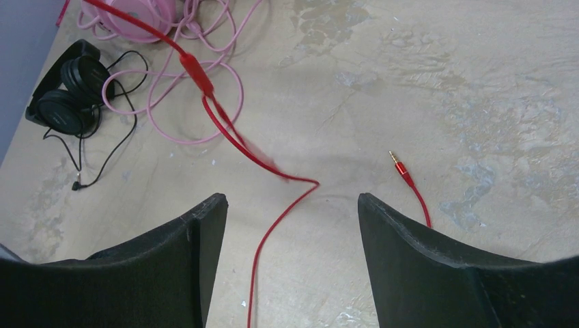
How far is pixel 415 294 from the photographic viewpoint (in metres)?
0.081

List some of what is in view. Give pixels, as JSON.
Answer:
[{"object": "thin red cable", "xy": [196, 70]}]

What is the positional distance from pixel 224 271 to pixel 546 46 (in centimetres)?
37.6

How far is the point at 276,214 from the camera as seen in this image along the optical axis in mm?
318

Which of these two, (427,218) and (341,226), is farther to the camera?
(341,226)

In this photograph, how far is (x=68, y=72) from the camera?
0.412m

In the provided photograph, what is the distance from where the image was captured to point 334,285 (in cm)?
27.9

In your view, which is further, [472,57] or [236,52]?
[236,52]

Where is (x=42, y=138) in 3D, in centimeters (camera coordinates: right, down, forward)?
(-45.1, -5.5, 52.3)

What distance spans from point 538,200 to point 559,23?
157 millimetres

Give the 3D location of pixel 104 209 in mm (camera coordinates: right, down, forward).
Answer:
(-274, 58, 422)

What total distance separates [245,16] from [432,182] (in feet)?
1.049

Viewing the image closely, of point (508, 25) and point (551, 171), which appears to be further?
point (508, 25)

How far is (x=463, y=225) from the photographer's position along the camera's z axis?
250 mm

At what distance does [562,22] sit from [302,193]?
27.7 cm

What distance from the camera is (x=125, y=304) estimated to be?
6.2 cm

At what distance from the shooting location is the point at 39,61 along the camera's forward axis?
1.999 ft

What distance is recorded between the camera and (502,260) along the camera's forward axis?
0.070 meters
